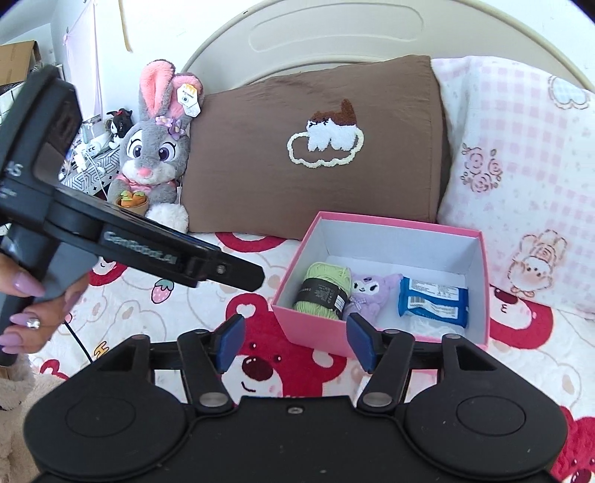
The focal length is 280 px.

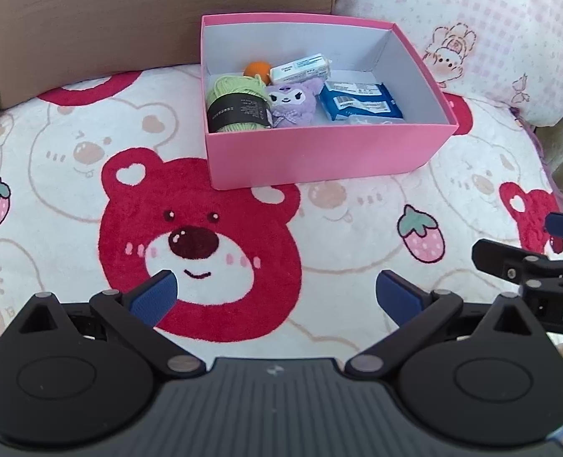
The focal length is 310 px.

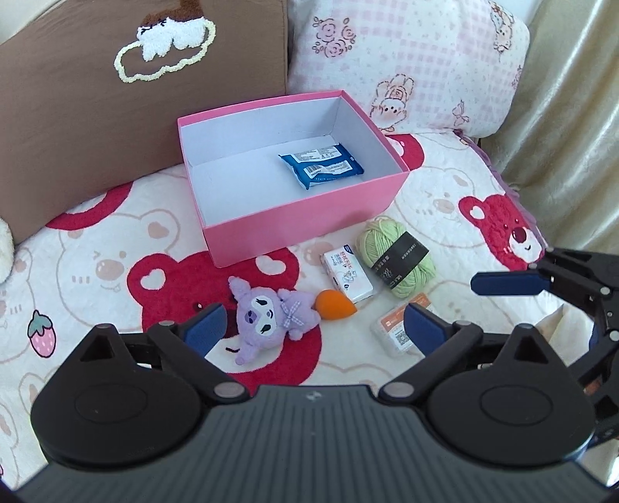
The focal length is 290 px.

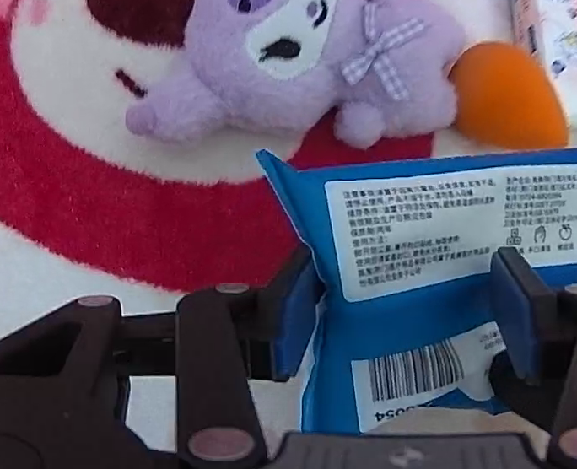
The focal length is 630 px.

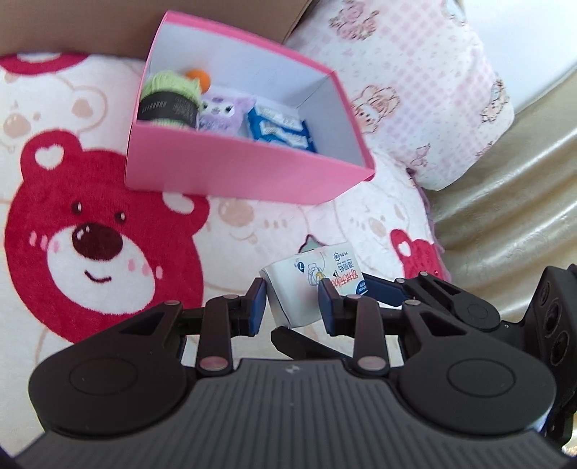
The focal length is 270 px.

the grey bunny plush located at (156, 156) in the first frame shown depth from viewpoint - 0.602m
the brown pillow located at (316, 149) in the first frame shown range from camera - 0.465m
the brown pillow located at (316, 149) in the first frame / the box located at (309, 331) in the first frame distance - 0.309m
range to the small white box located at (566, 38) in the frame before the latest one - 0.245m
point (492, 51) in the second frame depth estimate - 0.400m
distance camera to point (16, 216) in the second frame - 0.301m
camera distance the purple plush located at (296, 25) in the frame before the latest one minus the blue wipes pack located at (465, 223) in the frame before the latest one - 0.045m
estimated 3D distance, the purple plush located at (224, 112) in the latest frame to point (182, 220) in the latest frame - 0.148m
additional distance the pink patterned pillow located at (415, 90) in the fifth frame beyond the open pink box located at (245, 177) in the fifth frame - 0.171m
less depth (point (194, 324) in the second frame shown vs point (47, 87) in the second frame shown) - Point (194, 324) in the second frame shown
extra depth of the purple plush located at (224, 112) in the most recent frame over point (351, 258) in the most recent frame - 0.119m
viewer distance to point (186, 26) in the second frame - 0.352m
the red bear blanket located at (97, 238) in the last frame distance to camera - 0.214m
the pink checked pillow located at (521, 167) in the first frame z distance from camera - 0.289m
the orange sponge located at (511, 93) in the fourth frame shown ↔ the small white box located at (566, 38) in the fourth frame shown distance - 0.052m
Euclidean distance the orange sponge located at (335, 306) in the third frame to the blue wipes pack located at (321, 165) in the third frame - 0.241m
